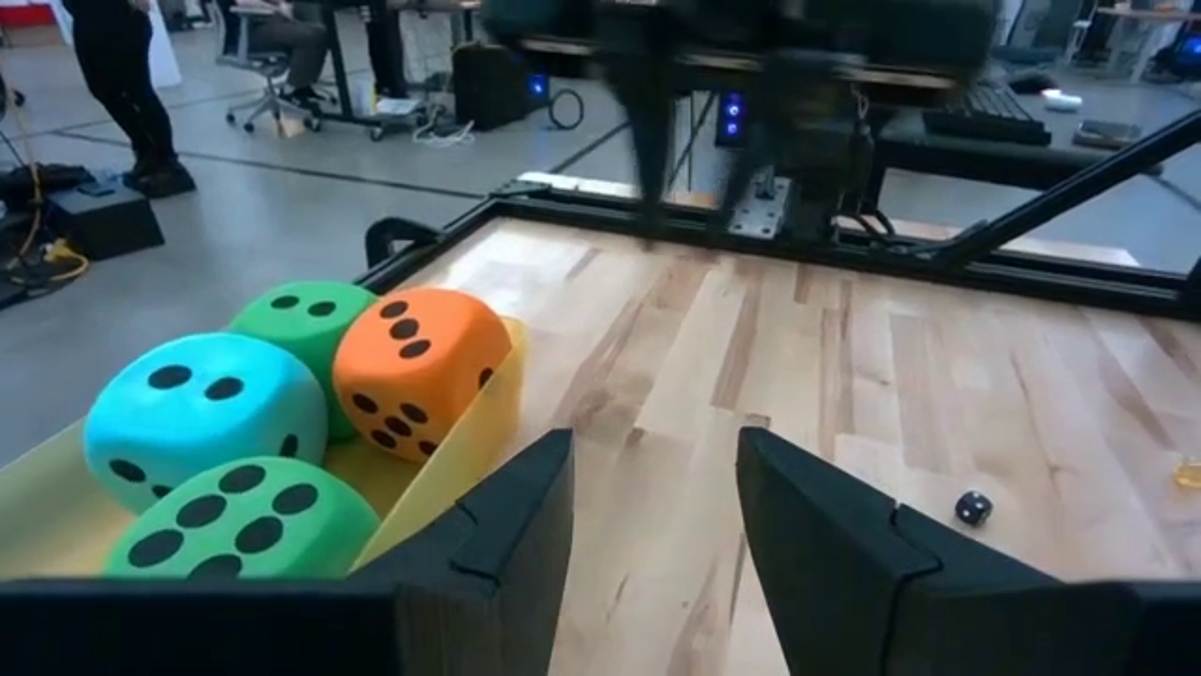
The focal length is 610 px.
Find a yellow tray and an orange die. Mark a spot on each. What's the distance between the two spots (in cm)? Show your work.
Yellow tray: pixel (64, 524), depth ≈ 32.0 cm
Orange die: pixel (423, 350), depth ≈ 33.3 cm
Offset across the image ≈ 20.9 cm
Depth offset = 33.3 - 32.0 = 1.3 cm
Total distance = √(offset across the image² + depth offset²) = √(20.9² + 1.3²) = 20.9 cm
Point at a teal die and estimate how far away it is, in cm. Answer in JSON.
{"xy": [214, 402], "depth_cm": 29.5}
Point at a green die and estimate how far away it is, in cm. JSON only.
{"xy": [265, 517], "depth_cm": 23.5}
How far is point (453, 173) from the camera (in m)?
3.846
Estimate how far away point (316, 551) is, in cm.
22.8
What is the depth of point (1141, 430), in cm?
42.2
